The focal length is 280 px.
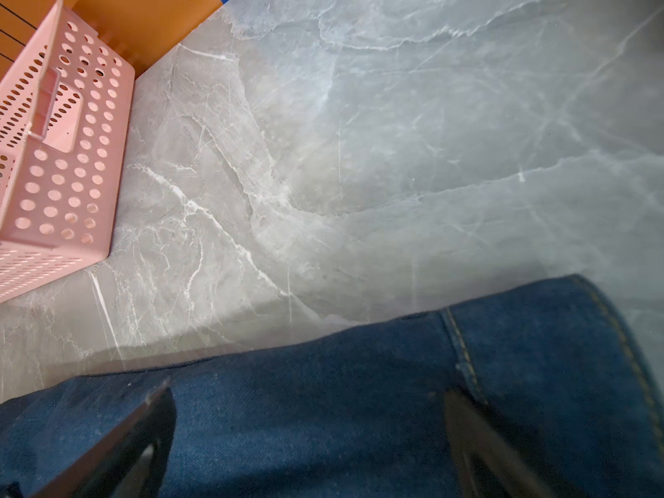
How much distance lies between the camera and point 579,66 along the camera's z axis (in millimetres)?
122

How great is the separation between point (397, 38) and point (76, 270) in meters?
0.362

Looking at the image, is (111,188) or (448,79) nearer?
(448,79)

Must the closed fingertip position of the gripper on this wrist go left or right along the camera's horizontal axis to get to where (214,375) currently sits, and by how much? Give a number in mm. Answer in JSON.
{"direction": "left", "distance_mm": 52}

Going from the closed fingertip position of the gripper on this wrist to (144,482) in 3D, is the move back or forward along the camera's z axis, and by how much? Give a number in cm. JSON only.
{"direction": "back", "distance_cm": 1.8}

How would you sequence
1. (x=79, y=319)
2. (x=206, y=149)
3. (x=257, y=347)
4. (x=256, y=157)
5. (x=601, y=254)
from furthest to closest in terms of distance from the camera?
(x=79, y=319)
(x=206, y=149)
(x=256, y=157)
(x=257, y=347)
(x=601, y=254)

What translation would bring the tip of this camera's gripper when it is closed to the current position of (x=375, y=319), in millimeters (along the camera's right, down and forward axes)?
(29, -16, 41)

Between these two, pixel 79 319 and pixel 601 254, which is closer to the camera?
pixel 601 254

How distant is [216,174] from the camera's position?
214 mm

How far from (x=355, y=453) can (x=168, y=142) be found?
280 mm

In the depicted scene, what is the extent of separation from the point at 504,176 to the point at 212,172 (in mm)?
195

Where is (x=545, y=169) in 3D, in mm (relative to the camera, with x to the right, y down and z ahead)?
(85, -30, 120)

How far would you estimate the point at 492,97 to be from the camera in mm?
134

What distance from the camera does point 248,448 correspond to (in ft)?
0.417

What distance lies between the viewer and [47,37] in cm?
27.8

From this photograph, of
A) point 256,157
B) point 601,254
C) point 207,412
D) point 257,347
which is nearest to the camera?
point 601,254

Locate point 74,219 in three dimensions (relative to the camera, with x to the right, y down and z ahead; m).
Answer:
(-0.239, -0.026, 0.238)

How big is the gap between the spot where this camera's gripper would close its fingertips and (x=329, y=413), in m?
0.026

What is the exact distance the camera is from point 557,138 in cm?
12.0

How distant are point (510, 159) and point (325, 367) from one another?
0.115 metres

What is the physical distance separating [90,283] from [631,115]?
400mm

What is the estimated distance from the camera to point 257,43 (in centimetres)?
22.6

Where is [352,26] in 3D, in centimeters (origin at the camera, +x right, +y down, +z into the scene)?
(1.3, -13.7, 18.2)

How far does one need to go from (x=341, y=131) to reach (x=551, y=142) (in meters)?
0.100

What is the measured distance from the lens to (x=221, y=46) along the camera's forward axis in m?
0.250

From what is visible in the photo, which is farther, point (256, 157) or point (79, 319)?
point (79, 319)

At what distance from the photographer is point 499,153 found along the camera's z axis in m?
0.128
